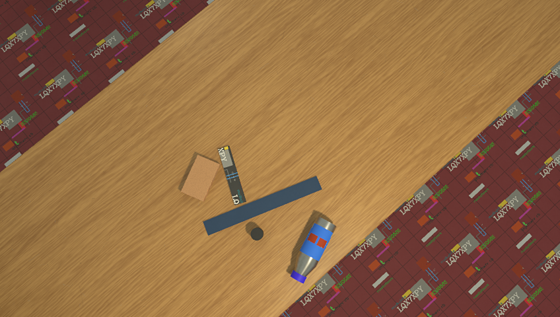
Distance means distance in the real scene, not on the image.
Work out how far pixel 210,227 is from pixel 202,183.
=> 9.2 centimetres.
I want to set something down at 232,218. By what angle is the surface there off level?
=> 0 degrees.
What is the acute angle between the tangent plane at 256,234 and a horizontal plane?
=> 0 degrees.
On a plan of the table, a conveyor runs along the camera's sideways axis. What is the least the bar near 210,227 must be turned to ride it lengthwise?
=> 22 degrees.
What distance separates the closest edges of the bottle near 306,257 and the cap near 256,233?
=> 7.7 centimetres.
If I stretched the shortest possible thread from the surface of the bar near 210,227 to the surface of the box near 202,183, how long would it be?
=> 3.7 centimetres.
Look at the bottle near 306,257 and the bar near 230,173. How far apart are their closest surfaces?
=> 14.2 centimetres.
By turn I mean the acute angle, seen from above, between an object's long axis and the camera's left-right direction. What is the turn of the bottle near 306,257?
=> 62 degrees.
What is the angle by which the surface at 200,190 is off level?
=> 0 degrees.
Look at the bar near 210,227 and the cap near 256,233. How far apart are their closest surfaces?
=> 2.1 centimetres.
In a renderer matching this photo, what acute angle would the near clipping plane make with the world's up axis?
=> 82 degrees.
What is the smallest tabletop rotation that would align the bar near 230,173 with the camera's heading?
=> 20 degrees.
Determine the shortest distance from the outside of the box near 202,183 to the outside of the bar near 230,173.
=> 0.4 centimetres.
